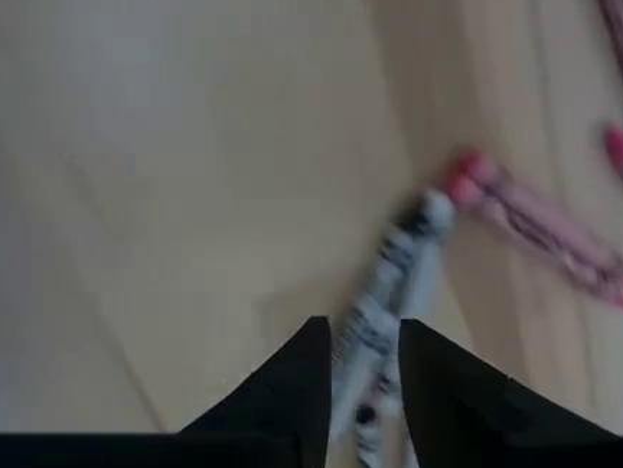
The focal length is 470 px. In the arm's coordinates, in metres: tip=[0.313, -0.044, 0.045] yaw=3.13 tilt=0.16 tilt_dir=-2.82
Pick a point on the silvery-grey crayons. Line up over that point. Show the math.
Silvery-grey crayons: pixel (385, 286)
Going straight down, the gripper lands at: (329, 262)
Gap right in the image ~ 0.019 m
Gap up in the image ~ -0.008 m
Image right, in the arm's axes = (cos(yaw), sin(yaw)) = (cos(3.13), sin(3.13)) = (-1.000, 0.012)
Image up, in the arm's axes = (-sin(yaw), cos(yaw)) = (-0.012, -1.000)
Move = gap right * image right + gap up * image up = 0.019 * (-1.000, 0.012) + (-0.008) * (-0.012, -1.000) = (-0.019, 0.008) m
Target = tip + move = (0.313, -0.044) + (-0.019, 0.008) = (0.294, -0.036) m
Distance to move = sqrt((-0.019)**2 + 0.008**2) = 0.021 m
Lined up to begin with (within 0.02 m)? 0.021 >= 0.02, so no
